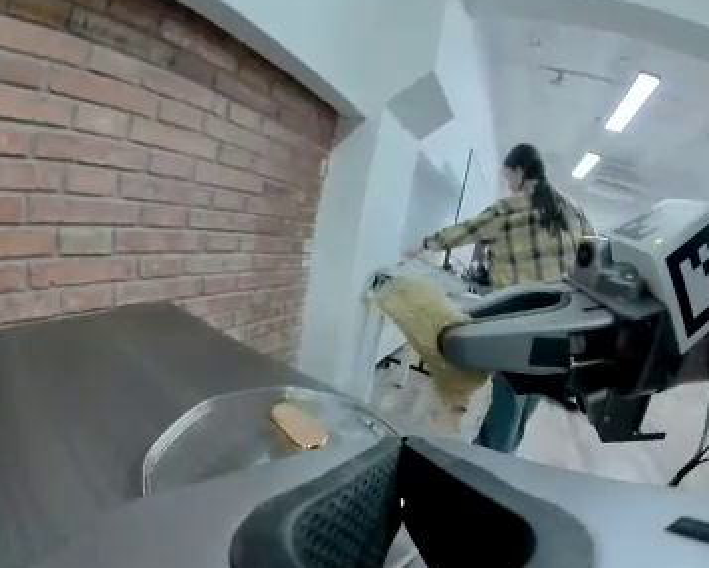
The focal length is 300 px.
What's the camera depth reading for the lid at (249, 437), in inches? No need to be exact. Leave out the unit. Answer: 13
What's the camera depth reading for the spot at (408, 118), in inches? No need to be exact. Leave out the unit. Answer: 46
What's the camera depth reading for the spot at (414, 22), in inches? No need to be exact. Leave out the unit. Answer: 36
What's the camera depth reading for the spot at (525, 136), in inches? No need to be exact. Leave out the unit. Answer: 161
